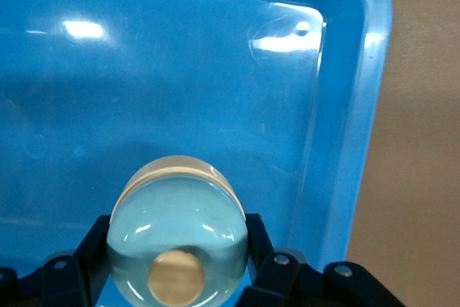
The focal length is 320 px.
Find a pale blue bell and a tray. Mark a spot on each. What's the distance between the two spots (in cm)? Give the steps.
Pale blue bell: pixel (177, 230), depth ≈ 11.5 cm
Tray: pixel (347, 75), depth ≈ 17.1 cm
Difference in the image plane ≈ 10.6 cm
Depth difference = 17.1 − 11.5 = 5.6 cm
Straight-line distance = √(difference in the image plane² + depth difference²) = √(10.6² + 5.6²) = 12.0 cm
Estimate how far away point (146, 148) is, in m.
0.205
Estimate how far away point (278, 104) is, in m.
0.197
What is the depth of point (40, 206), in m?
0.215
